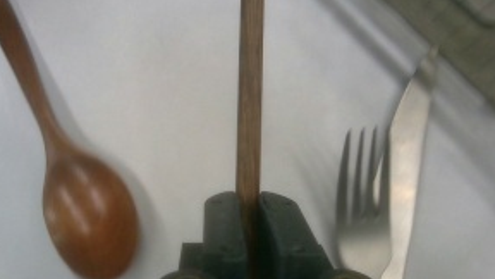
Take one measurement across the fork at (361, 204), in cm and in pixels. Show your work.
Real span ≈ 2.2 cm
Endpoints: (337, 205), (388, 204)
Span in pixels = √((388 − 337)² + (205 − 204)²) = 51 px
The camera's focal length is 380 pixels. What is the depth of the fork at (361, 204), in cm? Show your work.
Distance = focal length × real span ÷ span in pixels = 380 × 2.2 ÷ 51 = 16.4 cm
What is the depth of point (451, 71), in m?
0.180
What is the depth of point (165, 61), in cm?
19.7
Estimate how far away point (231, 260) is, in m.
0.070
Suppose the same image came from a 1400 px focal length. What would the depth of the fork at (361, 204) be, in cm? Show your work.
Distance = focal length × real span ÷ span in pixels = 1400 × 2.2 ÷ 51 = 60.4 cm
